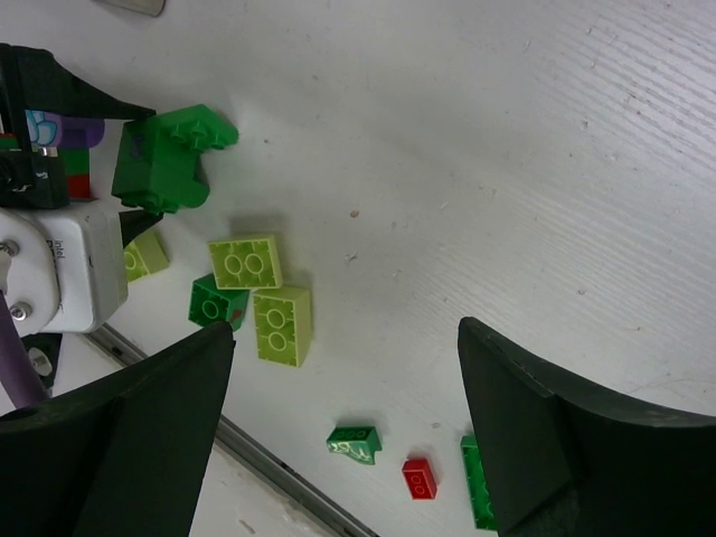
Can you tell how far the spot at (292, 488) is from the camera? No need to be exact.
~14 inches.
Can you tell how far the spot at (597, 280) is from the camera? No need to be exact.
~9 inches.
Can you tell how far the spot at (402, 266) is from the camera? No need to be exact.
~10 inches.
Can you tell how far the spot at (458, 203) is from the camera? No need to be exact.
~9 inches.
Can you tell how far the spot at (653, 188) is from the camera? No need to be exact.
~8 inches.
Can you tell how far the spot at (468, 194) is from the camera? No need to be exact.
~9 inches.
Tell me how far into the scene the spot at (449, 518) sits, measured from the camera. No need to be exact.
~12 inches.
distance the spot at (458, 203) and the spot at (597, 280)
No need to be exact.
~3 inches.
